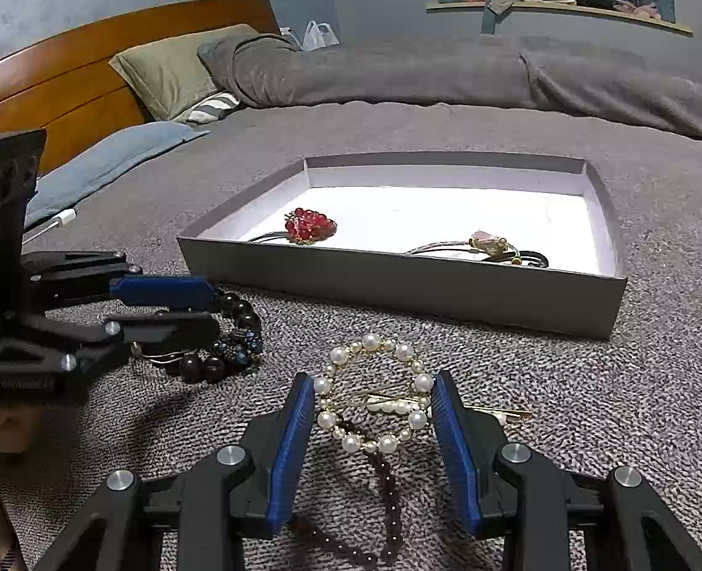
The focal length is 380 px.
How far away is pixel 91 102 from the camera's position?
1.01m

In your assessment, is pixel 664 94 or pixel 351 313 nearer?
pixel 351 313

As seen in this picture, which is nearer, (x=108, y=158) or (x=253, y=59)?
(x=108, y=158)

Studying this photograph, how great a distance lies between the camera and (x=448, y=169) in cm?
33.4

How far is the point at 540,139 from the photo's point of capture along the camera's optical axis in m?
0.45

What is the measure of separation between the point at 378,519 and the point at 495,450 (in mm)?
65

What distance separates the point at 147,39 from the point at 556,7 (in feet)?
6.81

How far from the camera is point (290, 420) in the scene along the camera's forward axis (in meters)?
0.10

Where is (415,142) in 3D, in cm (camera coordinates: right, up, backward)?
(8.9, 20.3, -50.4)

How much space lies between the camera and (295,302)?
0.748 feet

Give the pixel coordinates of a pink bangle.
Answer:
(482, 244)

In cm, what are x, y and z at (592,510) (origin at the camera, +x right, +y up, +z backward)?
(5.1, -4.8, -5.8)

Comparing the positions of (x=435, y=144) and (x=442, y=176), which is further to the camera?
(x=435, y=144)

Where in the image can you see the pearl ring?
[373,393]

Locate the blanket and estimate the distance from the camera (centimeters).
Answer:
(682, 412), 10.7 centimeters

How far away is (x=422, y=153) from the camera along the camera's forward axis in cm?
33.8

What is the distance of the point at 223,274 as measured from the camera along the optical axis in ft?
0.85

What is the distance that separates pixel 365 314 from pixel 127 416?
146 mm

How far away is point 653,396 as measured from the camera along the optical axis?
0.12 m

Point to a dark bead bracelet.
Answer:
(374, 528)

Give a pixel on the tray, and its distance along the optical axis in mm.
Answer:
(405, 283), 191 mm

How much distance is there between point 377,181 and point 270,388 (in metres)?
0.26
